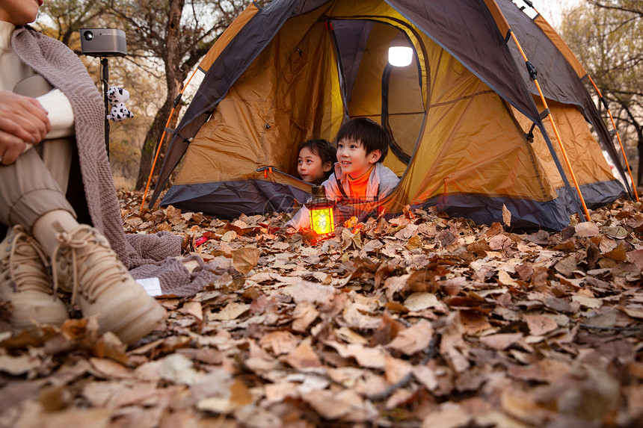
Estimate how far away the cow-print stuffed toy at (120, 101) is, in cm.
216.0
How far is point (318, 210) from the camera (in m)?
2.693
